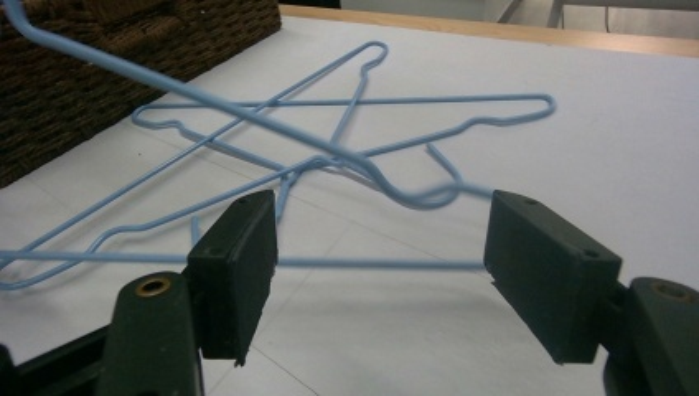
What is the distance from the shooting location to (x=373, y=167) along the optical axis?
25.3 cm

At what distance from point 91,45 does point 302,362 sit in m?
0.332

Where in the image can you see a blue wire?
(371, 266)

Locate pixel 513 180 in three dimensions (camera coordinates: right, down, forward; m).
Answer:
(0.109, -0.011, 0.236)

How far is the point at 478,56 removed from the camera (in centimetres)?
36.6

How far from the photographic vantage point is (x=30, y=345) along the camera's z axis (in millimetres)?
192

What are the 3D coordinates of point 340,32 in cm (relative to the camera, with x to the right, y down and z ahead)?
(-1.1, -21.3, 46.1)

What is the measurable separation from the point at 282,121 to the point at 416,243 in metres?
0.177

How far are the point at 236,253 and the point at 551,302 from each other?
6.6 centimetres

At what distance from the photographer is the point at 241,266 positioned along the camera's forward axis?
0.231 feet

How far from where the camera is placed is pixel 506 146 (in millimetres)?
262

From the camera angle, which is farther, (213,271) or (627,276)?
(627,276)

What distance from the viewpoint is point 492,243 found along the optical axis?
0.097 m

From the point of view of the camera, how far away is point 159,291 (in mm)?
64

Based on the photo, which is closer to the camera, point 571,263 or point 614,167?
point 571,263

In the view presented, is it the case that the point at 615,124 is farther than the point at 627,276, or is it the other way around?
the point at 615,124

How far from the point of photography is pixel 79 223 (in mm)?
257

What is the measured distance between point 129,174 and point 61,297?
0.114 metres
